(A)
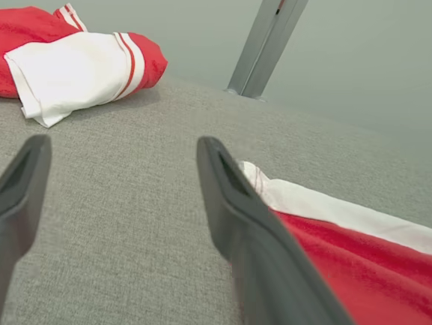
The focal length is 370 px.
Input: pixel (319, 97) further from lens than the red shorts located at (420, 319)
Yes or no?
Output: Yes.
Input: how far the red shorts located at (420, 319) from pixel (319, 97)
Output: 24.0in.
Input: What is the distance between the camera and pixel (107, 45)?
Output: 13.3in.
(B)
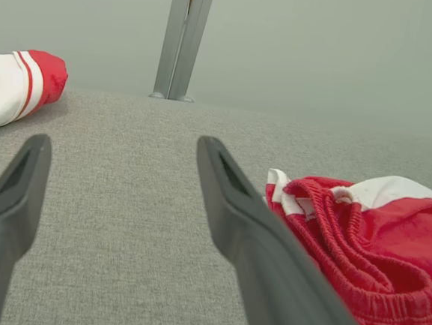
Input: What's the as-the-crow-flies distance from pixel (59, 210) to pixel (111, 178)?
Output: 2.2in.
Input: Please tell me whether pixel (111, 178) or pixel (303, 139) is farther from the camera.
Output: Pixel (303, 139).
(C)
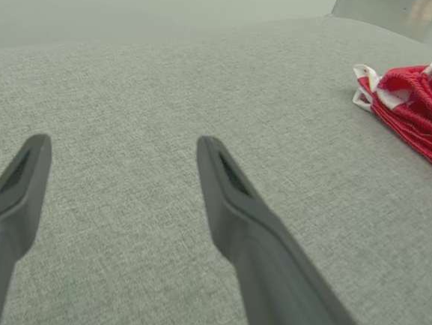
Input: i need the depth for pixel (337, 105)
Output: 12.6in.
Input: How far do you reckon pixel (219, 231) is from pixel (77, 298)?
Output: 3.0in.
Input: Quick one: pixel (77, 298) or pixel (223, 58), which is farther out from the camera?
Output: Pixel (223, 58).
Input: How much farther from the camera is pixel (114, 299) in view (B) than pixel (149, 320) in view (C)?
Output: 3.0in.
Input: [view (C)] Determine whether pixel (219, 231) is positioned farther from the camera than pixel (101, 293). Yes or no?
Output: No.
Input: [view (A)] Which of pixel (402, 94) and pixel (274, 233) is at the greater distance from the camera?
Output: Pixel (402, 94).
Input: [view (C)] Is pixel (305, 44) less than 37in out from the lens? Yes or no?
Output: Yes.
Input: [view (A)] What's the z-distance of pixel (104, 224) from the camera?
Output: 9.2in.
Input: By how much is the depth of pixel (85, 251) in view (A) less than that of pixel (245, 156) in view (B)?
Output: 6.7in.
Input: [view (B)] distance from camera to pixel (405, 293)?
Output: 9.6in.
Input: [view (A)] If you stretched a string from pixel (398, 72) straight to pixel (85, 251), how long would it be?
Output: 29.5in.
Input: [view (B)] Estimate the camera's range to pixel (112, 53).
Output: 27.9in.
